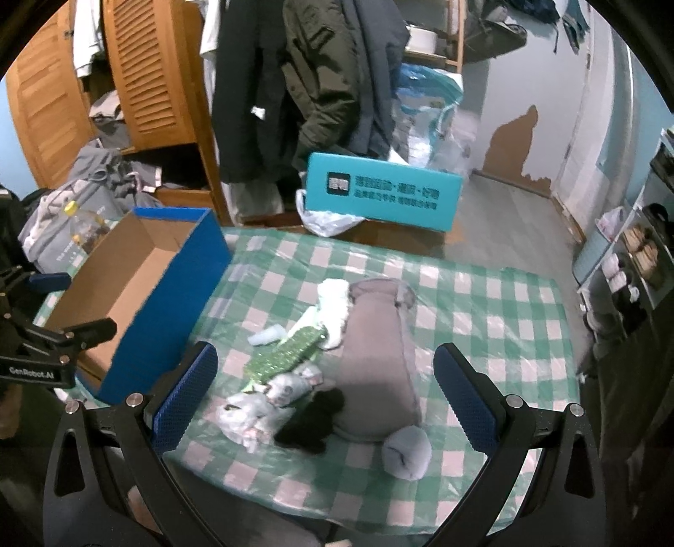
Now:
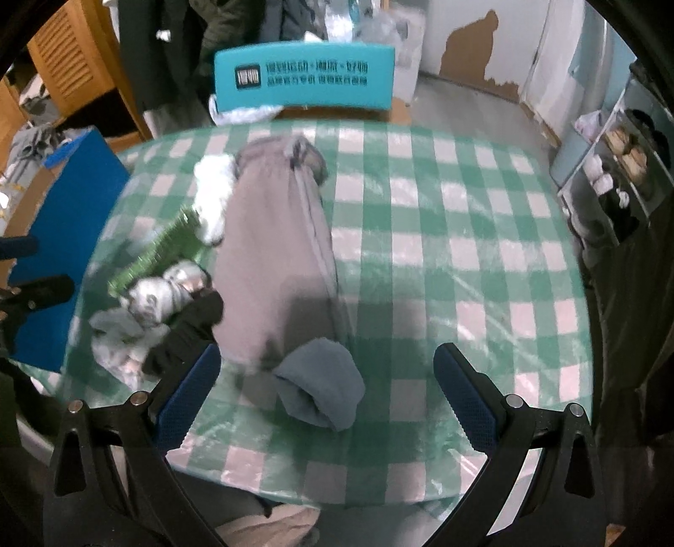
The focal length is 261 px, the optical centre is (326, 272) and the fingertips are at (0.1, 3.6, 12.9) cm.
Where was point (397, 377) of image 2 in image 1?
[447, 449]
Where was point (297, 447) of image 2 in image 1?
[384, 491]
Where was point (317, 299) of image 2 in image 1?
[408, 399]
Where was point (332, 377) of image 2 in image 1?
[416, 448]
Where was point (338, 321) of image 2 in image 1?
[419, 414]
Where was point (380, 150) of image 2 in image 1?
[449, 287]
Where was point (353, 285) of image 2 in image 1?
[424, 390]
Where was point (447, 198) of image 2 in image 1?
[490, 328]
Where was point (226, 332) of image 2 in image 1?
[346, 416]
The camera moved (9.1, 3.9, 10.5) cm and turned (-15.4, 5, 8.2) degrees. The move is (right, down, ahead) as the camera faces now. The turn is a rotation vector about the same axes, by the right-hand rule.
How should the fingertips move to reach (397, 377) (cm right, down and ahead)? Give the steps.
Same point in image 1: (447, 449)
Lens distortion: too large to triangulate
Depth by eye ≈ 18.8 cm
Right of the camera ≈ 5.6 cm
Down from the camera ≈ 8.3 cm
Offset = (right, down, depth) − fingertips = (5.6, 8.3, 18.8) − (0.1, 3.6, 12.9) = (5.5, 4.7, 5.9) cm
Between the fingers? no
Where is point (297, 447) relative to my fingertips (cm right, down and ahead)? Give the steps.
Same point in image 1: (384, 491)
Lens distortion: too large to triangulate
Depth by eye ≈ 15.5 cm
Right of the camera ≈ -2.1 cm
Down from the camera ≈ 12.5 cm
Offset = (right, down, depth) − fingertips = (-2.1, 12.5, 15.5) − (0.1, 3.6, 12.9) = (-2.2, 8.9, 2.6) cm
Between the fingers? no
